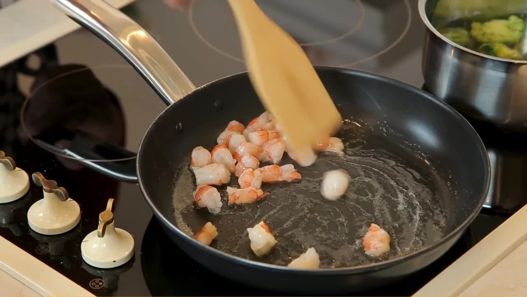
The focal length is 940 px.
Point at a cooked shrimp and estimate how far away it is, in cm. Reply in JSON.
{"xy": [279, 173], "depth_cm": 83.5}
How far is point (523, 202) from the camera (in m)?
0.806
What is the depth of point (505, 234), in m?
0.757
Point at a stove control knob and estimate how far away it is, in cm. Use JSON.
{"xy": [107, 243], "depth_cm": 74.2}
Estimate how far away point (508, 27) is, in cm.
91.4
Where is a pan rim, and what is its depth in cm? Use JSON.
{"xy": [338, 269], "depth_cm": 68.1}
